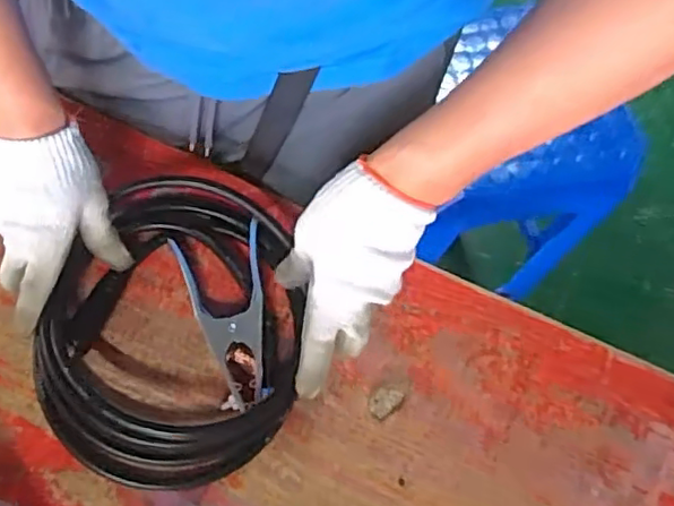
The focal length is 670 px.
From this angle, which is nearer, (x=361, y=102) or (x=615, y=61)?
(x=615, y=61)

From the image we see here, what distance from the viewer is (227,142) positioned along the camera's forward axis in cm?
58.3

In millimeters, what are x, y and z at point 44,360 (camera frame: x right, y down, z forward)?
(-233, 86, 494)

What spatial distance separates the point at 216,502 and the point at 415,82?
0.355 metres

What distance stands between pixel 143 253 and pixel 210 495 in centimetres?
20.7

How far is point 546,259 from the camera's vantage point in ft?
3.831

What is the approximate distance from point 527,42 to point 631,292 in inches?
48.03

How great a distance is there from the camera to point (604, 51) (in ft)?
1.282

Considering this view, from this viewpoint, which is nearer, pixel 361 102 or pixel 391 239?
pixel 391 239

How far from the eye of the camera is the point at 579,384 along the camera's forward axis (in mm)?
612

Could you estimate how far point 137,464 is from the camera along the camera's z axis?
0.503 meters

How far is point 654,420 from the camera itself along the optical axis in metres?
0.613

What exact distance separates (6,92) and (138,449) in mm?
289

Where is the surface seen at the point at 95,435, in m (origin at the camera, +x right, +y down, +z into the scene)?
(-0.191, 0.145, 0.499)

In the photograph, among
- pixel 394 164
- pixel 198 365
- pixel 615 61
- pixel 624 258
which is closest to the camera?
pixel 615 61

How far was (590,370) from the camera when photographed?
61.6 cm

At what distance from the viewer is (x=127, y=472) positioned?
1.642 ft

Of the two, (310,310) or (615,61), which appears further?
(310,310)

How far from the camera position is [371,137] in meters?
0.562

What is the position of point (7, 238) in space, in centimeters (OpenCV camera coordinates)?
(-25.9, -1.2, 48.1)

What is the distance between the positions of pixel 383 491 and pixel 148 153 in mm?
351

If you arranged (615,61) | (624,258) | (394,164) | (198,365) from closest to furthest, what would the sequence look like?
(615,61) < (394,164) < (198,365) < (624,258)

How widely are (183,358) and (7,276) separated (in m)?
0.158
